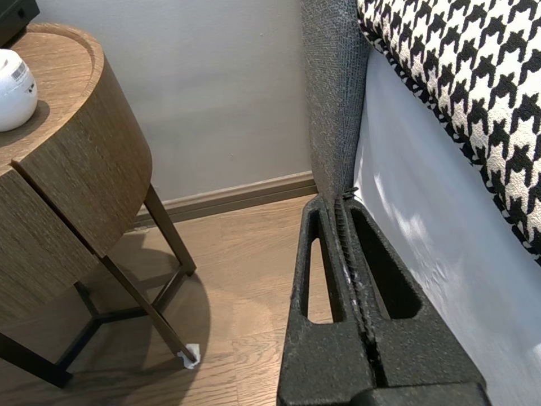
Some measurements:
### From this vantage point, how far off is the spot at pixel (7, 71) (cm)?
Approximately 30.7cm.

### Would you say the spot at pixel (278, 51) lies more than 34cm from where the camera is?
Yes

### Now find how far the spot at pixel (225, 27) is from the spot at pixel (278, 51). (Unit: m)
Somewhere around 0.101m.

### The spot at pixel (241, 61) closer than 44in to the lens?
Yes

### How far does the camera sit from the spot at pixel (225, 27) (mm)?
Looks like 614mm.

